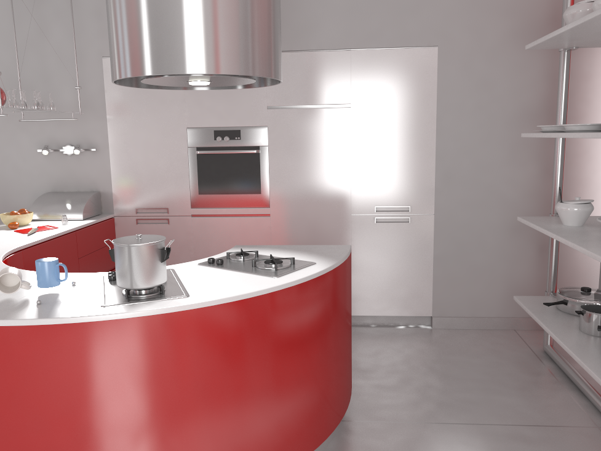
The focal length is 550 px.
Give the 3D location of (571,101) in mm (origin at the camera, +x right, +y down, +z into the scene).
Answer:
(1859, -853, 3748)

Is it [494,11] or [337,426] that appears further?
[494,11]

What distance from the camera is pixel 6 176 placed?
4.18 metres

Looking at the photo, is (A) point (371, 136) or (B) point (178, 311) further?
(A) point (371, 136)

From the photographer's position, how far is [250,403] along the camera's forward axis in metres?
2.06

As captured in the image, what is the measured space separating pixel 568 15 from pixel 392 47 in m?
1.19

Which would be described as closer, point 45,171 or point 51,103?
point 51,103

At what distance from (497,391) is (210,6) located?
253cm

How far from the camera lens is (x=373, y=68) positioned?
382 centimetres

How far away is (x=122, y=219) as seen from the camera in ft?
13.6

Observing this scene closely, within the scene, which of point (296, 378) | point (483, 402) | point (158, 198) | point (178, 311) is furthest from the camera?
point (158, 198)

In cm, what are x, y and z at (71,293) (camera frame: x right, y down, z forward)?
(-85, 25, 203)

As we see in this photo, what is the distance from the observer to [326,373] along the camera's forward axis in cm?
240

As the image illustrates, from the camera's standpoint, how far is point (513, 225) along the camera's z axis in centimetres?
392

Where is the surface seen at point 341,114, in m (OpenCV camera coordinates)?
(0.29, -0.79, 3.89)

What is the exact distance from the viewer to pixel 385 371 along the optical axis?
3354 millimetres

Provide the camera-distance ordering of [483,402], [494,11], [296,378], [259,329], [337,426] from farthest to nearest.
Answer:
[494,11] → [483,402] → [337,426] → [296,378] → [259,329]

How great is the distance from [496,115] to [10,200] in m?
3.67

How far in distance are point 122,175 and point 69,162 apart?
0.41m

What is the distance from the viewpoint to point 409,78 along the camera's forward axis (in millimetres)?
3814

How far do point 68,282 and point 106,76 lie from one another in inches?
90.1

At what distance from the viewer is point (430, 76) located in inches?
150

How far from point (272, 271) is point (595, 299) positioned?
1.92 metres
